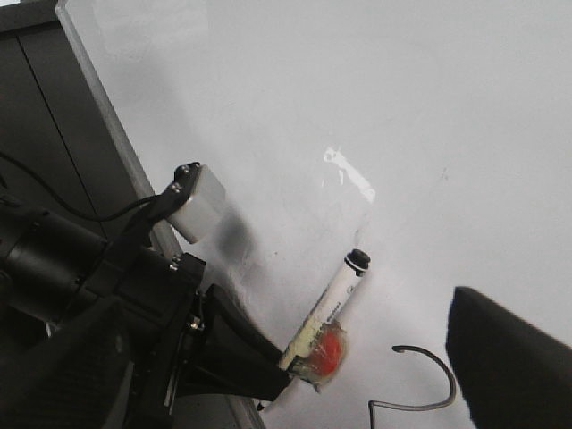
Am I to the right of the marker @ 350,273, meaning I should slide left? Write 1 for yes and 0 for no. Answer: 0
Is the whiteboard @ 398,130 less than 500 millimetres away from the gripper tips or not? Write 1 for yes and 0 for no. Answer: 1
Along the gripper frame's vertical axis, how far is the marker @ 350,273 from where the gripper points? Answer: down: 68 millimetres
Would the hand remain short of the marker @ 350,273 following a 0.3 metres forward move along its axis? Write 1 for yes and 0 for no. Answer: 0
